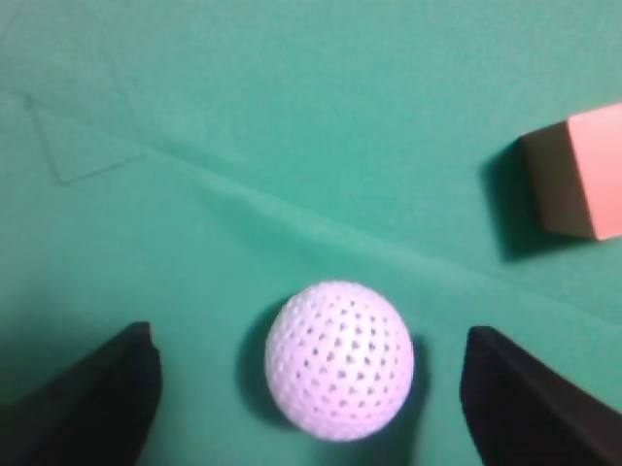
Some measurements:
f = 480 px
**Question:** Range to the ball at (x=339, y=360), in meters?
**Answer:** approximately 0.122 m

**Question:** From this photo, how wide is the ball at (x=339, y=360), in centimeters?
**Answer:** approximately 4.2 cm

